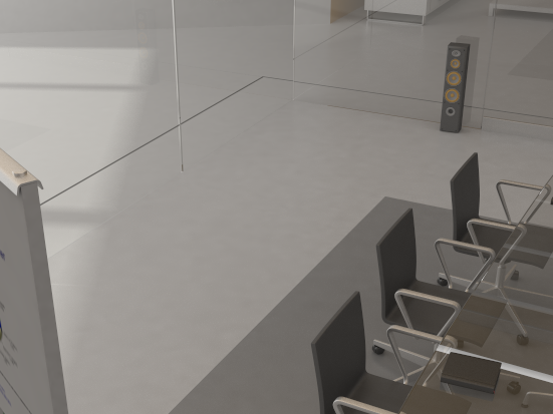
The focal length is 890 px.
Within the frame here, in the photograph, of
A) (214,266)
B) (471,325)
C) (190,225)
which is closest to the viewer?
(471,325)

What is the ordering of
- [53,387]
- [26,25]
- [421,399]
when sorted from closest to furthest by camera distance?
[53,387]
[421,399]
[26,25]

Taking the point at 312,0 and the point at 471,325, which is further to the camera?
the point at 312,0

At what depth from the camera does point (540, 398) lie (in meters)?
3.09

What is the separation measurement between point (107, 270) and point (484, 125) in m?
3.57

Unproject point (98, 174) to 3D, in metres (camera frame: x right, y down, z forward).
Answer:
(-1.16, -0.21, 5.78)

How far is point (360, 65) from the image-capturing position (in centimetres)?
776

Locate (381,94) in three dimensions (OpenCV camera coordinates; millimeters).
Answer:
(893, -957, 7769)

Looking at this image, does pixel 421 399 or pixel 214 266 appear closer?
pixel 421 399

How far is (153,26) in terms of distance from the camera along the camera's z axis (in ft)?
19.7

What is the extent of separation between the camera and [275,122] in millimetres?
7666

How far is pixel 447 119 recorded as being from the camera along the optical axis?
739cm

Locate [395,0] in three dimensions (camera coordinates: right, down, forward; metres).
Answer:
(0.96, -1.67, 7.40)

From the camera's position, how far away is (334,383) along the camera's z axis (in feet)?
11.2

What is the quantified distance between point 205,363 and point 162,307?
606mm

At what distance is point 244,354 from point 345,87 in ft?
12.7

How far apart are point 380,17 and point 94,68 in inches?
114

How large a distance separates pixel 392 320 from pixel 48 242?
7.85ft

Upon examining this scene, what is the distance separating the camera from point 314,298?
16.6 feet

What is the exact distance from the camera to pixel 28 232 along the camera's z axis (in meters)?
1.40

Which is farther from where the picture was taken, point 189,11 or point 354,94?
point 354,94

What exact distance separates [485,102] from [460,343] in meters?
4.32

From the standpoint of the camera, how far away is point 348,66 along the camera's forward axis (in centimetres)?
781
